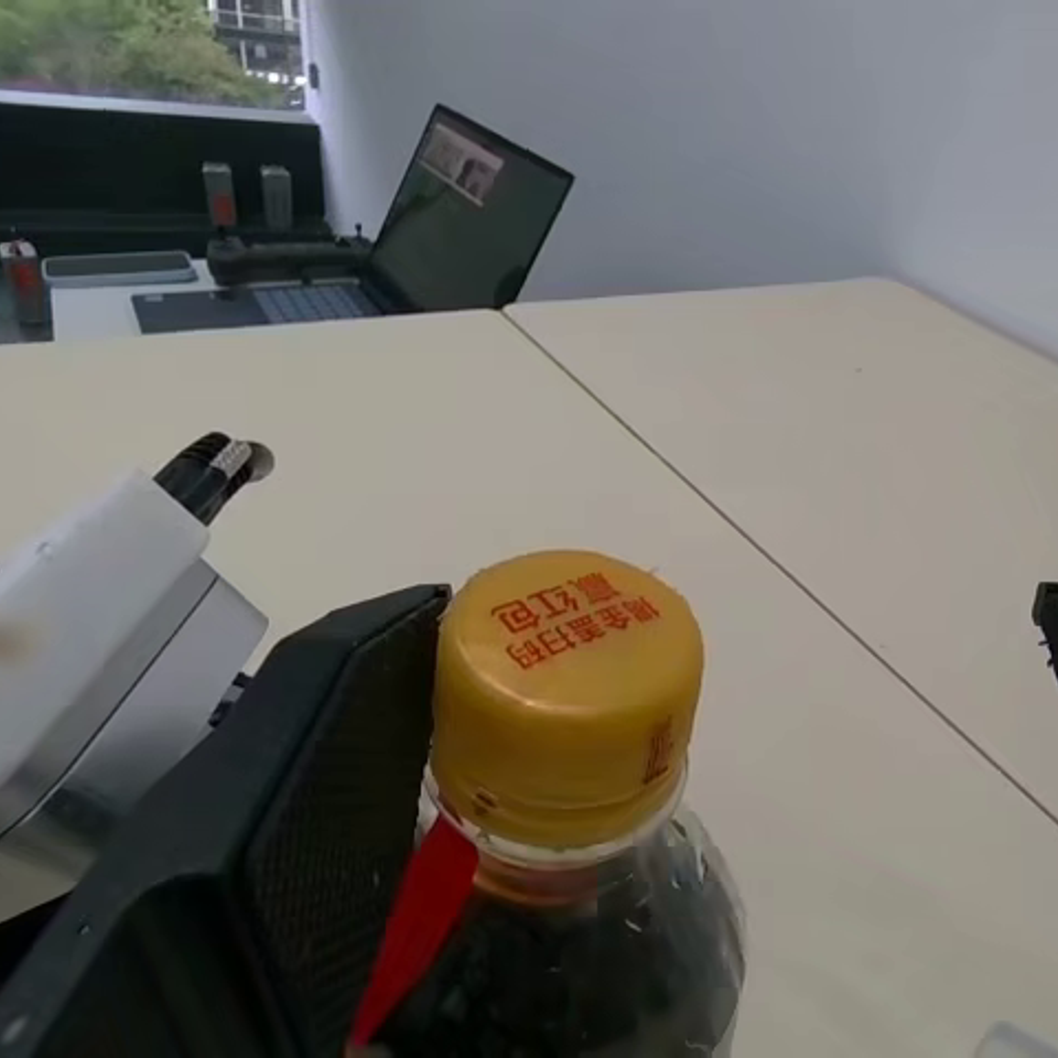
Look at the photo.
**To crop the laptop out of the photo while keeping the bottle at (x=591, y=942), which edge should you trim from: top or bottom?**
top

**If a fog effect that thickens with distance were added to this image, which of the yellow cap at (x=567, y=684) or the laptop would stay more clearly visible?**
the yellow cap

